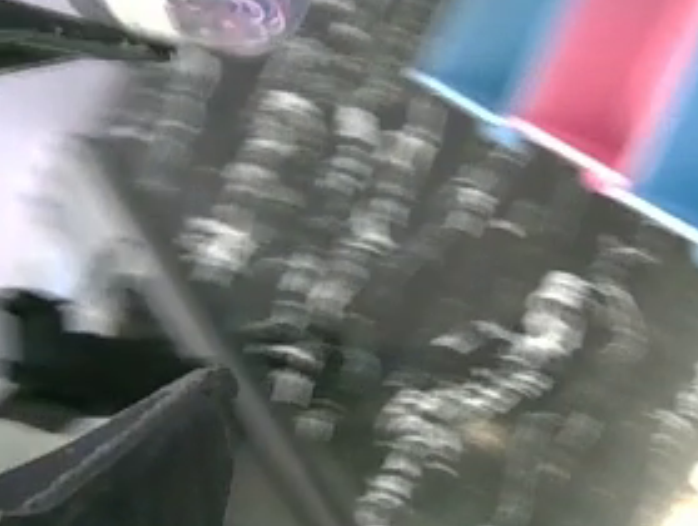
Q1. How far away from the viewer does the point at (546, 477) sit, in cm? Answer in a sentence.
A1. The z-distance from the camera to the point at (546, 477) is 49.9 centimeters.

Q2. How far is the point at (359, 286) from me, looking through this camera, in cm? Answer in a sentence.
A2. The point at (359, 286) appears at a camera distance of 63.4 centimeters.

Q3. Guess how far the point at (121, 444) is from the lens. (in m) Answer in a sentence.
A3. The z-distance from the camera to the point at (121, 444) is 0.118 meters.

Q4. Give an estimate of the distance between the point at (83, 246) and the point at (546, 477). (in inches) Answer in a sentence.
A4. The point at (83, 246) and the point at (546, 477) are 21.7 inches apart.

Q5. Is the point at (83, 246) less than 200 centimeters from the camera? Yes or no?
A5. Yes.

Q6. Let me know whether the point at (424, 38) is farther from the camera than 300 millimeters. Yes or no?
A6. Yes.

